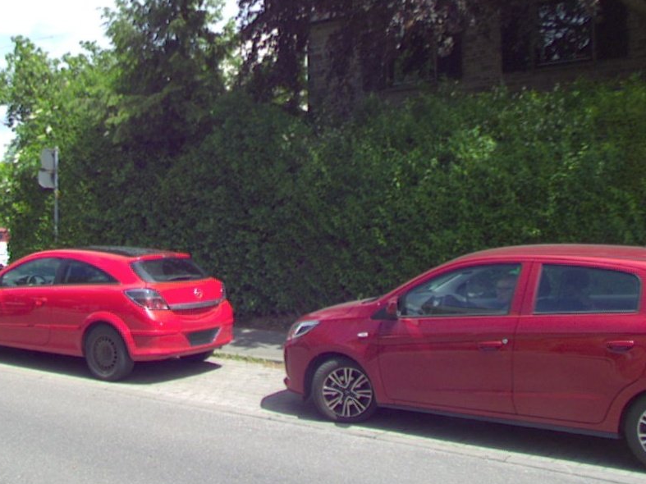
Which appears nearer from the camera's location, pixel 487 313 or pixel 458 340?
pixel 458 340

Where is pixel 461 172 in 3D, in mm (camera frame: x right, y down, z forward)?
(1730, -884, 11254)

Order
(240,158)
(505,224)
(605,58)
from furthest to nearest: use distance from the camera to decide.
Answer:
(605,58) > (240,158) > (505,224)

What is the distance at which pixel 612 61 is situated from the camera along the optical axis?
1888cm

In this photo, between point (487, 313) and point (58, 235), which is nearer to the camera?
point (487, 313)

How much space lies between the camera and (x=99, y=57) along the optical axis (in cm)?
1724

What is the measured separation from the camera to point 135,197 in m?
13.9

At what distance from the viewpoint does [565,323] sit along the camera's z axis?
635 cm

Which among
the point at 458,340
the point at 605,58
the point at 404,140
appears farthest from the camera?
the point at 605,58

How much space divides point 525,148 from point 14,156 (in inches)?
398

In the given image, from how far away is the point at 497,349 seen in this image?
21.2 ft

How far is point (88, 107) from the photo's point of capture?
12.9 meters

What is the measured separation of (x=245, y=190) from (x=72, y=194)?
155 inches

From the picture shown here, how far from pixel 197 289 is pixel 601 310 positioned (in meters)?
3.95

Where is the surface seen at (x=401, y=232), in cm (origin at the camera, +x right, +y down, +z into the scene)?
(101, -13, 1154)

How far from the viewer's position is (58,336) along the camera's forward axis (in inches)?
351

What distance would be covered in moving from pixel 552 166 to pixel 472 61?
33.4 feet

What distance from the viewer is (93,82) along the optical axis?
1554 cm

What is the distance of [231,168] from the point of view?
42.6 ft

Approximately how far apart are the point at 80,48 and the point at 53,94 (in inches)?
67.1

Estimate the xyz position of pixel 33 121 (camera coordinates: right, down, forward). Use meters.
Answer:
(-5.90, -2.39, 15.96)

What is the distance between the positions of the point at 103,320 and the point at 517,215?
17.5ft

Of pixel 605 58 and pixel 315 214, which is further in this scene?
pixel 605 58
